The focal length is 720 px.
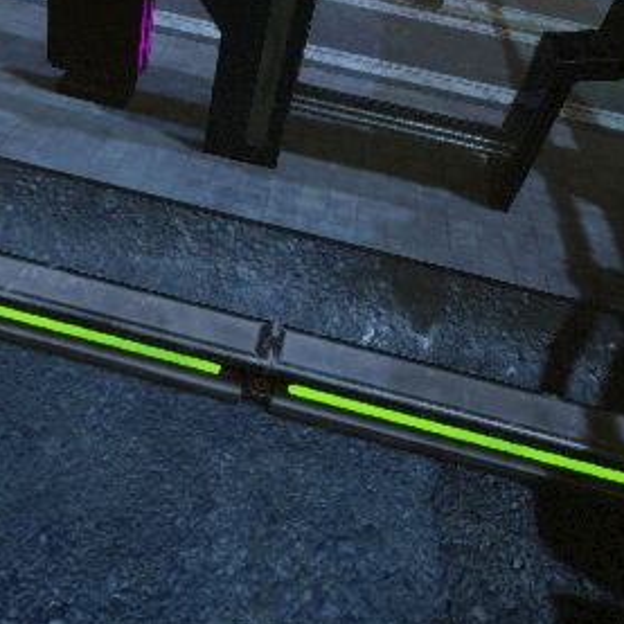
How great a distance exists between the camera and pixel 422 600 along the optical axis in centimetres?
762

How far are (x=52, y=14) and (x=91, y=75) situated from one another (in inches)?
41.4

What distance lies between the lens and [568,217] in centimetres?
1113

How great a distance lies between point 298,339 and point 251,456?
4.56 feet

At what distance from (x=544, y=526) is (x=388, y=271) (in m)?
3.26

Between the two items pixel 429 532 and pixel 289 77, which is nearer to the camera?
pixel 429 532

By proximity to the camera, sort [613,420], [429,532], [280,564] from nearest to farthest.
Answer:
[280,564], [429,532], [613,420]

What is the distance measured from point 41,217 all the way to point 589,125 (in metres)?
10.00

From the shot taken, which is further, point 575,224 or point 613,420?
point 575,224

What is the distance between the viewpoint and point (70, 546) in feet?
22.9

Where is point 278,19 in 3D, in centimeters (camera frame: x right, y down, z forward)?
(-44, -377, 879)

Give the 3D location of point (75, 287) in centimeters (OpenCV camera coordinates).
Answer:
(-280, -31, 824)

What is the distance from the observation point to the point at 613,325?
9873mm

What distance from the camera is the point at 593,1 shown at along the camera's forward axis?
774 inches

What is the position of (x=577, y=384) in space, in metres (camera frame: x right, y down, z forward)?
(3.22, 0.78, 9.82)

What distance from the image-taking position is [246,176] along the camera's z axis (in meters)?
10.0

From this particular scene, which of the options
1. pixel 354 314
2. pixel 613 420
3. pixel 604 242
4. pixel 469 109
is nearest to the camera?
pixel 613 420

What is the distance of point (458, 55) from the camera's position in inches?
587

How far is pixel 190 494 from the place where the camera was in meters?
7.69

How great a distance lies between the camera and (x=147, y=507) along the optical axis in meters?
7.46

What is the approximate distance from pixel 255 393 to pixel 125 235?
2744mm

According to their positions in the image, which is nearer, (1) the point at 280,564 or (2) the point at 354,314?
(1) the point at 280,564

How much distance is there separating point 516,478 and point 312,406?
239 centimetres
